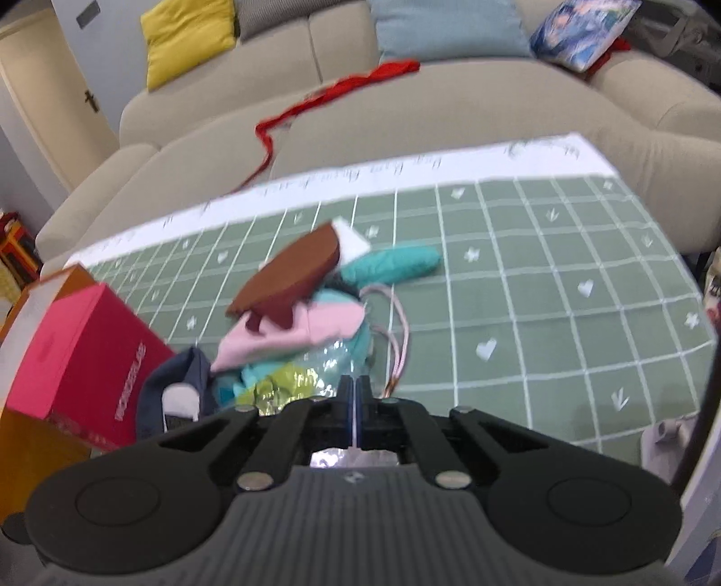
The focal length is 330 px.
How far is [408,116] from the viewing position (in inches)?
20.02

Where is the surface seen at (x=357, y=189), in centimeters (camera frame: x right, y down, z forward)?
(0.3, -13.9, 39.5)

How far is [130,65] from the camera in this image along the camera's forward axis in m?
0.977

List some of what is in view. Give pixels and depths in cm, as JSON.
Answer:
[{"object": "pink cloth", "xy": [306, 333], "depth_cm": 19.8}, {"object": "red ribbon", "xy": [338, 90], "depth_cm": 63.1}, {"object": "teal cloth", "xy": [397, 266], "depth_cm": 26.9}]

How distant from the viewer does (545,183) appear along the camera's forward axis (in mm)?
314

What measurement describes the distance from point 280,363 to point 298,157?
43.7 centimetres

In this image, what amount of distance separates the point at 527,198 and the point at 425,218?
4.46 inches

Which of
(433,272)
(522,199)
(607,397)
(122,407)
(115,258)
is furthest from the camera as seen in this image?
(115,258)

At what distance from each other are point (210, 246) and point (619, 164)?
620 millimetres

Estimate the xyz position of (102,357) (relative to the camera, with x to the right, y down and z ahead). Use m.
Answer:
(-0.180, 0.039, 0.189)

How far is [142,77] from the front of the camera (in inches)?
40.67

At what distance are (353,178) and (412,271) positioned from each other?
0.205m

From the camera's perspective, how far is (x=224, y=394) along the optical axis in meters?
0.206

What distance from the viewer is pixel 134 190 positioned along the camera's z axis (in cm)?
77.4

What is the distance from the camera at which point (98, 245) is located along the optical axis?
60.1 cm

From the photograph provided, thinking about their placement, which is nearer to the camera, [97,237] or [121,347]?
[121,347]

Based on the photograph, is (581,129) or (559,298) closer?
(559,298)

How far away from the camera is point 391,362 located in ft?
0.766
